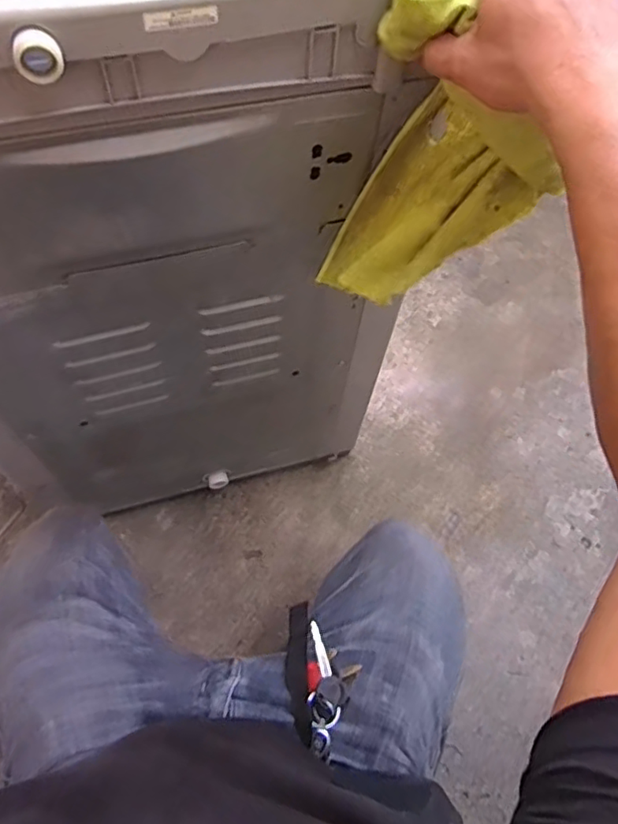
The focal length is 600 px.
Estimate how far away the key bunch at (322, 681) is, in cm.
63.1
